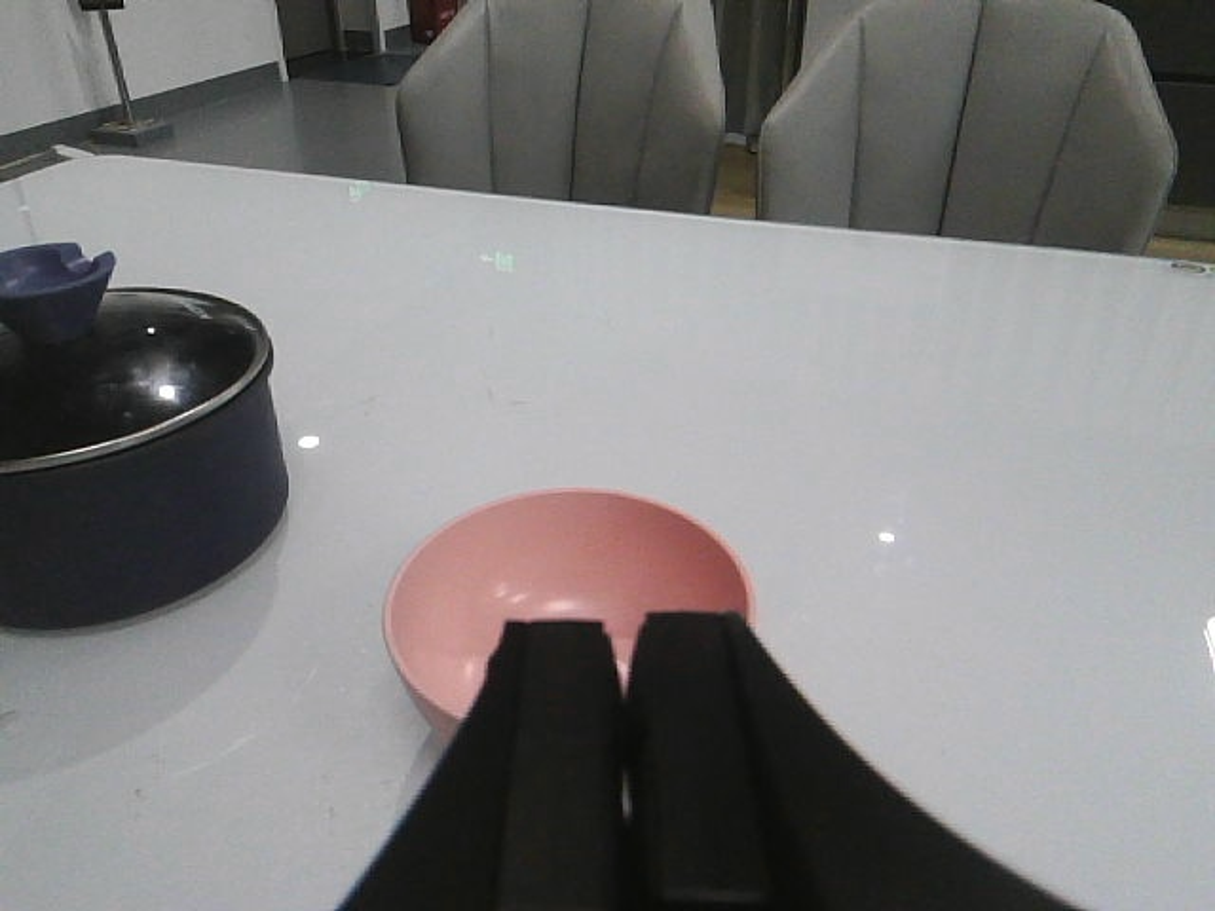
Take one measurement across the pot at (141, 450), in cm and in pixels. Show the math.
Physical span ~ 16.1 cm
Edges: (144, 289), (144, 612)
Apparent span = 612 - 289 = 323 px
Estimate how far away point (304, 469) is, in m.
0.524
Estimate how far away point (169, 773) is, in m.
0.350
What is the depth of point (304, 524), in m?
0.481
